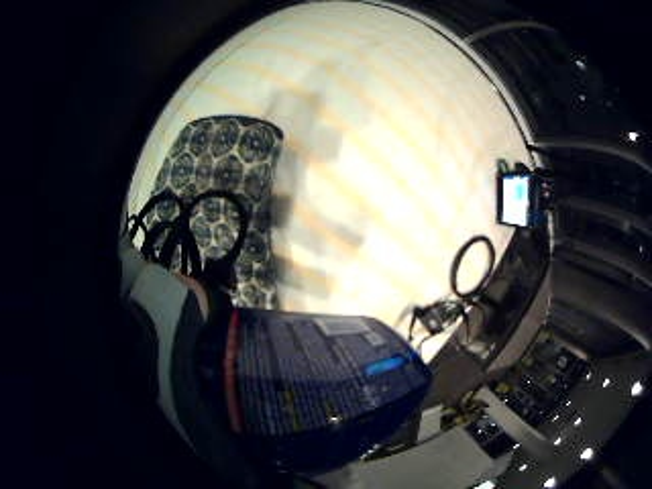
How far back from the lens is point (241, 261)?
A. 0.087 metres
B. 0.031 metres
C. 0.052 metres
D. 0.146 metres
D
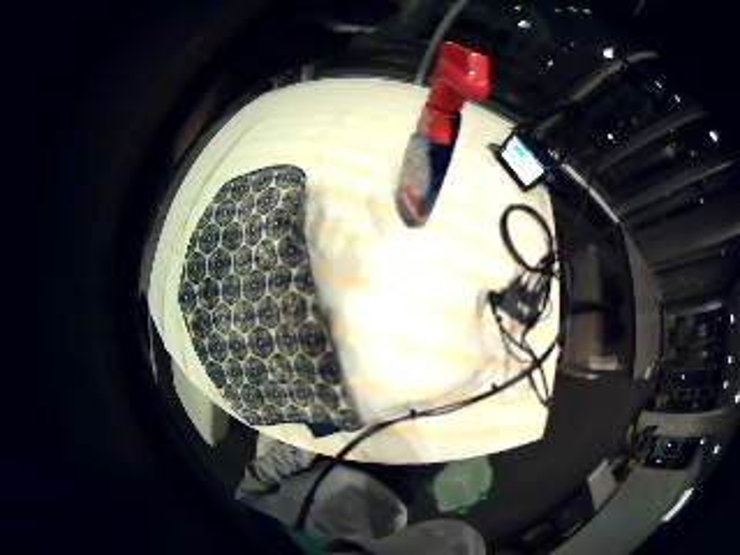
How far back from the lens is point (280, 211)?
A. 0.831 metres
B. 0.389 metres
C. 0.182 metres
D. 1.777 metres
C
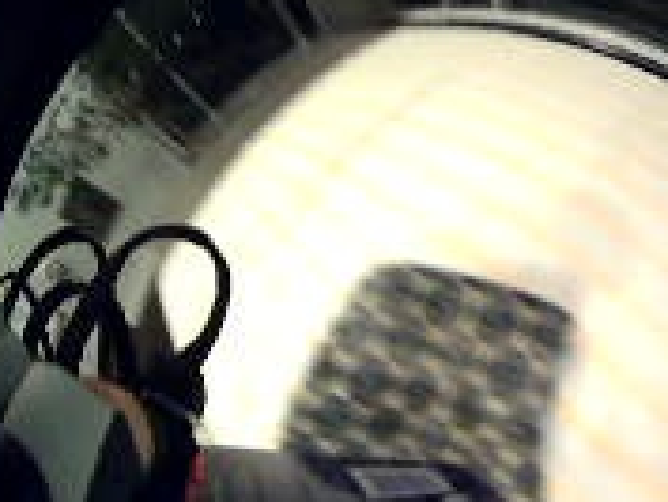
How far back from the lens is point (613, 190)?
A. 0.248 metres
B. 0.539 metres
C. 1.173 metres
A
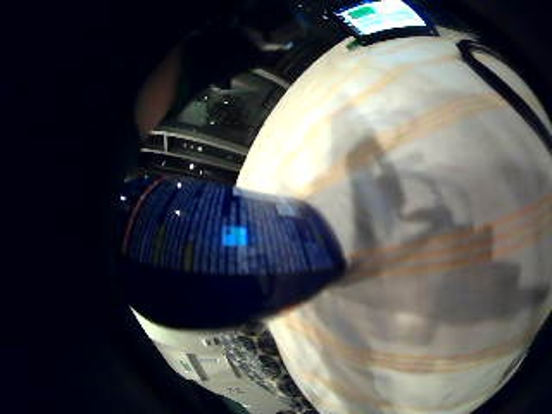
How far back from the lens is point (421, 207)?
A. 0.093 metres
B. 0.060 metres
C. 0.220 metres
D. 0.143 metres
B
